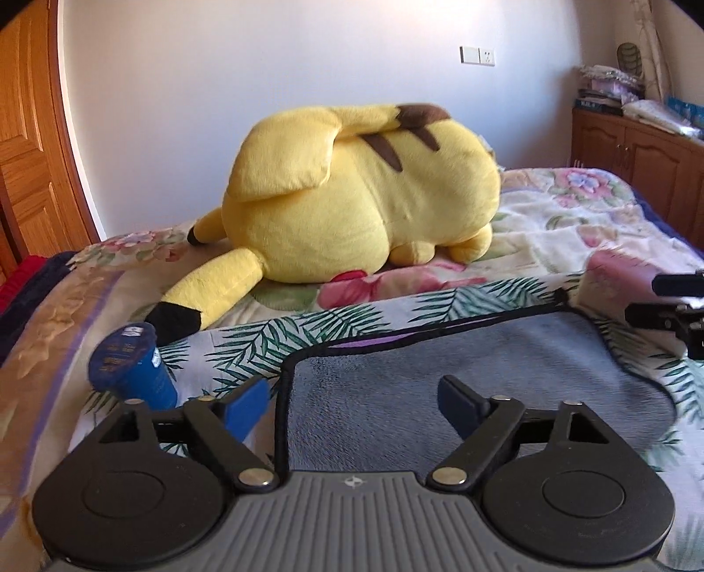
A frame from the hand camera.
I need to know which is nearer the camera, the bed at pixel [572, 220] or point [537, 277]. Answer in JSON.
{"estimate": "point [537, 277]"}
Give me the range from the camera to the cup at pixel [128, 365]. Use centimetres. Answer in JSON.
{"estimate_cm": 19.4}
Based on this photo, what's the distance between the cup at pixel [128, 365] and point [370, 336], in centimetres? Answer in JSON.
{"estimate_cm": 20.4}
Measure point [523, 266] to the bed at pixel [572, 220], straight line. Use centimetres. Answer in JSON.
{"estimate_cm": 24.4}
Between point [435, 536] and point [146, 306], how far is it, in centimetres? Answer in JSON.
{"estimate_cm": 46.5}
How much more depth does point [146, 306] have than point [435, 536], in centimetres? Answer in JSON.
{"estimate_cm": 34.8}
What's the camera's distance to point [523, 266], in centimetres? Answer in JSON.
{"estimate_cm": 40.7}
